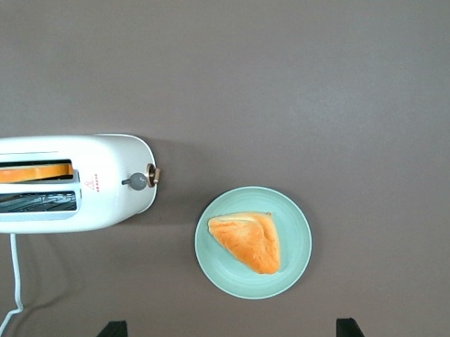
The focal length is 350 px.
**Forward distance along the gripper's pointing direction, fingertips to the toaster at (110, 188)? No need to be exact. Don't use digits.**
twelve inches

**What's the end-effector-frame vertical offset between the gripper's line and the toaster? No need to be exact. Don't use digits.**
one inch up

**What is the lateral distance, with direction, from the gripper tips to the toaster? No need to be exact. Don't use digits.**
seven inches left

